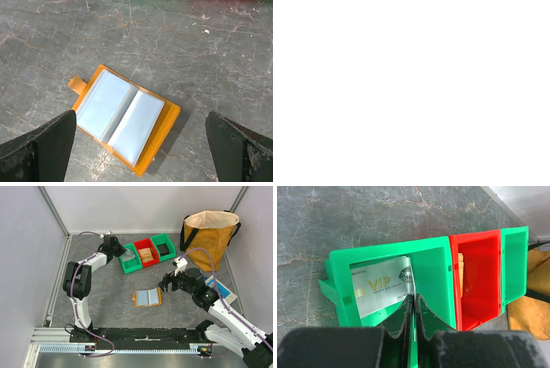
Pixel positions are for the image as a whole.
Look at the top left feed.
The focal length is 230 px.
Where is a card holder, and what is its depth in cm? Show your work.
Location: (125, 118)
Endpoints: (120, 155), (150, 95)
Apparent span = √((150 − 120)² + (155 − 95)²) = 67 px
Physical span ≈ 9.1 cm
Depth = focal length × physical span / apparent span = 230 × 9.1 / 67 = 31.2 cm
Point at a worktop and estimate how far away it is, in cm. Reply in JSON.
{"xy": [261, 76], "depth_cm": 31.4}
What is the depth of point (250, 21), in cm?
33.5
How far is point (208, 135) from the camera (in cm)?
14.5
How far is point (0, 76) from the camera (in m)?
0.423
